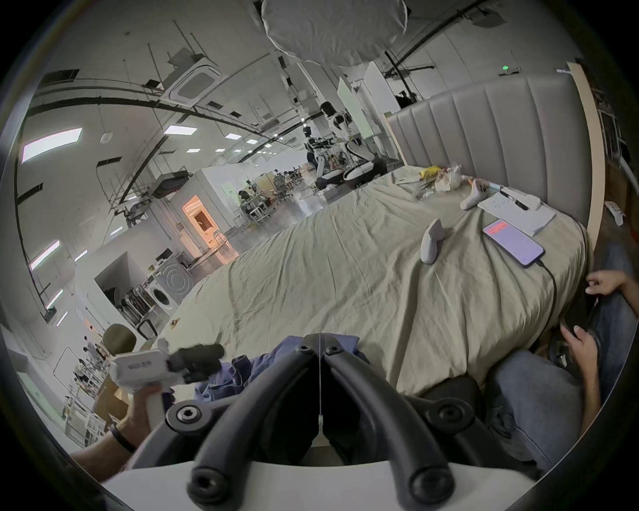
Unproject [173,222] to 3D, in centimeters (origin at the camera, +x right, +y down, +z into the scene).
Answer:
(-630.0, -142.6, 652.7)

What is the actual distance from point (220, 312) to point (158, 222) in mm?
8727

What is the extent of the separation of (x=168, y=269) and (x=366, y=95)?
463.2cm

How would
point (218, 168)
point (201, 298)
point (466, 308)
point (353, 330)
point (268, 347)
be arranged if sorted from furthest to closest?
1. point (218, 168)
2. point (201, 298)
3. point (268, 347)
4. point (353, 330)
5. point (466, 308)

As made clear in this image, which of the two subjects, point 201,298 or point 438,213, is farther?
point 201,298

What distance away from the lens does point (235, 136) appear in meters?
6.321

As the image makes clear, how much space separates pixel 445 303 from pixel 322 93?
6.701 meters

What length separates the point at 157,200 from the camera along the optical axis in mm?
5907

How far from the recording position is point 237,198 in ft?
23.842

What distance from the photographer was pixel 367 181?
274.9 cm

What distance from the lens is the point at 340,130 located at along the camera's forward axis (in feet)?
8.075

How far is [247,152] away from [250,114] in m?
1.909

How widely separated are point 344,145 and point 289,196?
4.463m

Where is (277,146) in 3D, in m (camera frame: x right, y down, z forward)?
(-1.742, -4.491, 6.860)

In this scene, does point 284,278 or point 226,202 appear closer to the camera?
point 284,278

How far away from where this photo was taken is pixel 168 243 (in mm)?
6557

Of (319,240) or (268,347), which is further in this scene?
(319,240)

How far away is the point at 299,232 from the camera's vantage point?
1.028 metres

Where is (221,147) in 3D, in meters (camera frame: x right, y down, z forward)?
(-4.221, -4.624, 6.548)

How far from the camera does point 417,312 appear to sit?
305 millimetres

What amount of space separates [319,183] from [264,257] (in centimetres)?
346.9

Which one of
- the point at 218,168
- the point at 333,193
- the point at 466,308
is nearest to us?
the point at 466,308

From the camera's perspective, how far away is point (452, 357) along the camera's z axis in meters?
0.205
